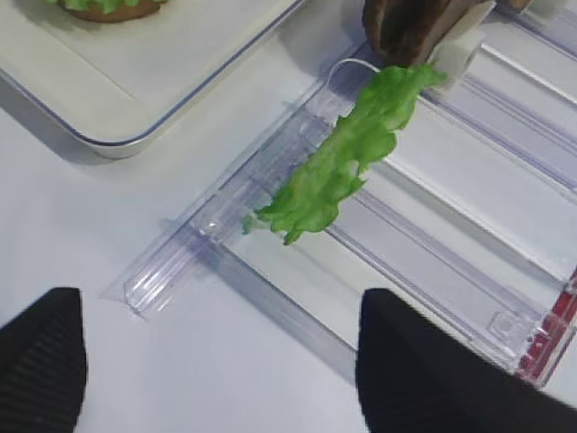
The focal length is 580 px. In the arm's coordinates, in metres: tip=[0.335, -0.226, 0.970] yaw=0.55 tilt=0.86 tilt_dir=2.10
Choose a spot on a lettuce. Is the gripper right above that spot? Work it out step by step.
Lettuce: at (307, 206)
Where the gripper would land: (210, 420)
Offset right in the image ≈ 0.038 m
Offset up in the image ≈ 0.077 m
Image right, in the arm's axes = (cos(yaw), sin(yaw)) = (cos(0.55), sin(0.55)) = (0.853, 0.523)
Image up, in the arm's axes = (-sin(yaw), cos(yaw)) = (-0.523, 0.853)
Move = offset right × image right + offset up × image up = 0.038 × (0.853, 0.523) + 0.077 × (-0.523, 0.853) = (-0.008, 0.086) m
Target = tip + move = (0.335, -0.226) + (-0.008, 0.086) = (0.327, -0.140) m
Length of the move = √((-0.008)² + 0.086²) = 0.086 m
Lined up (within 0.02 m)? 0.086 ≥ 0.02, so no
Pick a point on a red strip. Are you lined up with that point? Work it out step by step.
Red strip: at (566, 308)
Where the gripper would land: (210, 420)
Offset right in the image ≈ 0.183 m
Offset up in the image ≈ 0.058 m
Image right, in the arm's axes = (cos(yaw), sin(yaw)) = (cos(0.55), sin(0.55)) = (0.853, 0.523)
Image up, in the arm's axes = (-sin(yaw), cos(yaw)) = (-0.523, 0.853)
Move = offset right × image right + offset up × image up = 0.183 × (0.853, 0.523) + 0.058 × (-0.523, 0.853) = (0.126, 0.145) m
Target = tip + move = (0.335, -0.226) + (0.126, 0.145) = (0.461, -0.081) m
Length of the move = √(0.126² + 0.145²) = 0.192 m
Lined up (within 0.02 m)? 0.192 ≥ 0.02, so no
